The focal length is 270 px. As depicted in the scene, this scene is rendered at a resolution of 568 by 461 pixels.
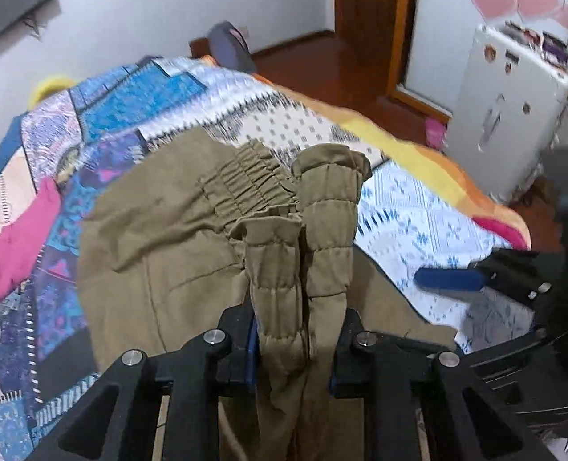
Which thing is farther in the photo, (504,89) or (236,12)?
(236,12)

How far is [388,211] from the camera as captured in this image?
9.99 inches

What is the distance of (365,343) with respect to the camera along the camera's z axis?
0.073 m

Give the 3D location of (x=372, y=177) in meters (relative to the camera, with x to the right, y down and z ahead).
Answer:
(0.094, -0.056, 0.276)

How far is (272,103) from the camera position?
14.60 inches

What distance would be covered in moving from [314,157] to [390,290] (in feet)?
0.377

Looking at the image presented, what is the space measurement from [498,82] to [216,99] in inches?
31.15

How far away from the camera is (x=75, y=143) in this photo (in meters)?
0.414

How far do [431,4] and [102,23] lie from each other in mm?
1550

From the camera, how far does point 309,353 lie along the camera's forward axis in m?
0.085

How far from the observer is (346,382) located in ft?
0.209

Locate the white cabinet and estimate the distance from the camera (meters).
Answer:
(513, 109), 0.527 meters

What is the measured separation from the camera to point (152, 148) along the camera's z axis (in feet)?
0.997

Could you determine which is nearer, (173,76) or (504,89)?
(173,76)

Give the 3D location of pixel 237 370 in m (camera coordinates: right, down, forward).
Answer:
(-0.013, 0.040, 0.069)

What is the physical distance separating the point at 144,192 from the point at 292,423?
0.758 ft

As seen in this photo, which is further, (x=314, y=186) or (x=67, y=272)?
(x=67, y=272)

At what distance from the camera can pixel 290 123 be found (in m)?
0.347
